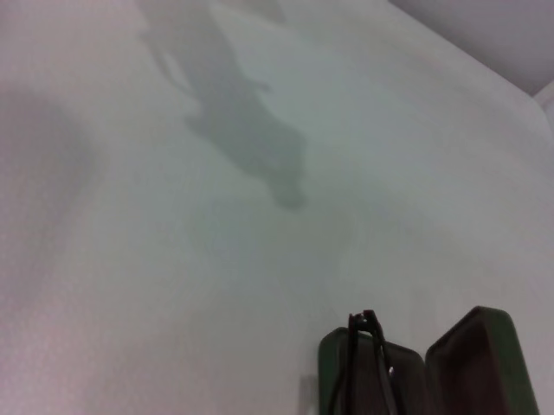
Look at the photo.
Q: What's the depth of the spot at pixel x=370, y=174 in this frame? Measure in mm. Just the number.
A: 401
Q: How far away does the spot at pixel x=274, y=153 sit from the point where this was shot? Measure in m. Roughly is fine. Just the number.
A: 0.35
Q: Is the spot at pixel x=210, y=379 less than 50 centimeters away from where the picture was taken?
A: Yep.
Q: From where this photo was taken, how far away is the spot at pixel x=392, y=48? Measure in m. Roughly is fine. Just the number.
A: 0.54
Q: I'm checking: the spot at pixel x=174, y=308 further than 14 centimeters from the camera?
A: Yep.
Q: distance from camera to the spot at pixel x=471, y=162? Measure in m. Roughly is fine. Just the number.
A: 0.50
